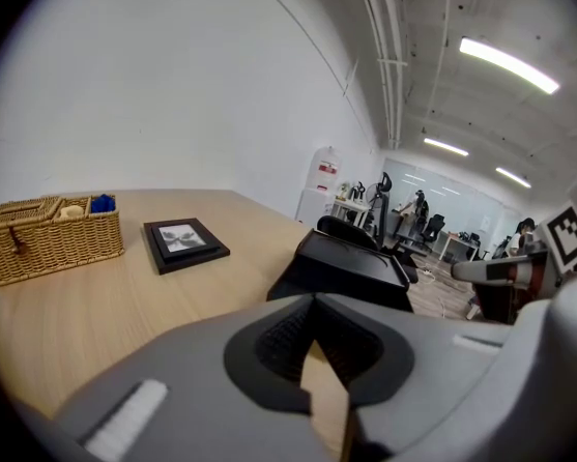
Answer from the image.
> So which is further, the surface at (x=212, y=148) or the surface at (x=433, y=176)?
the surface at (x=433, y=176)
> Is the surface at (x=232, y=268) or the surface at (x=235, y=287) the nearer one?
the surface at (x=235, y=287)
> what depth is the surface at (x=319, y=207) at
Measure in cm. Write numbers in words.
one hundred fifty-eight centimetres
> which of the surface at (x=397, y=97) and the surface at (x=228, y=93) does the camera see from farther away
the surface at (x=397, y=97)
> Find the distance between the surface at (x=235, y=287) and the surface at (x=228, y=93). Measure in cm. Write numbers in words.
ninety-four centimetres
